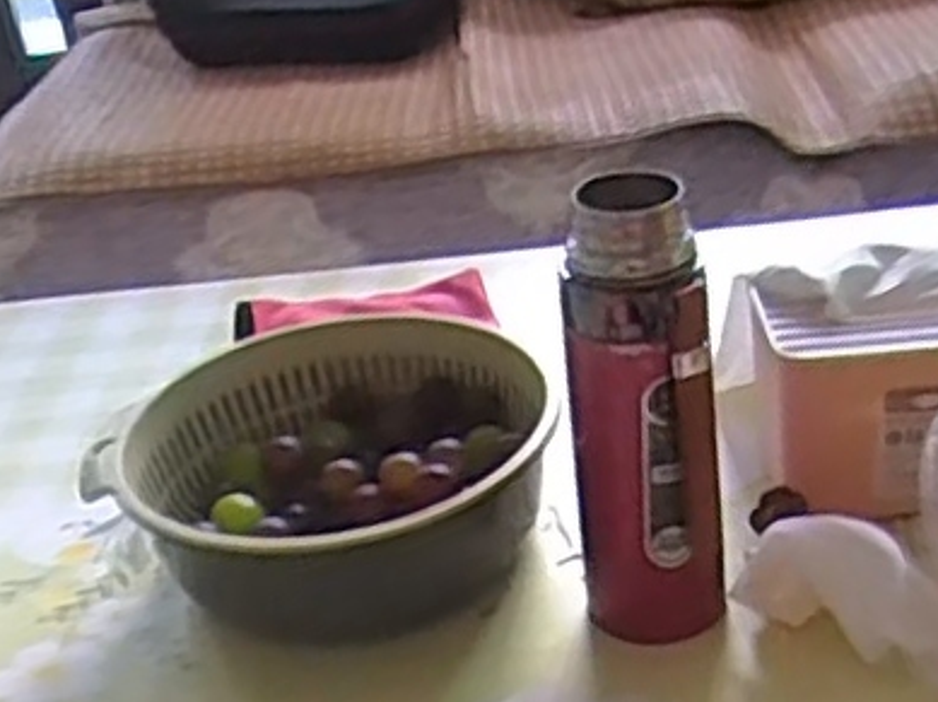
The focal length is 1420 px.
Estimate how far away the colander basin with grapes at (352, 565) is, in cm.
74.5
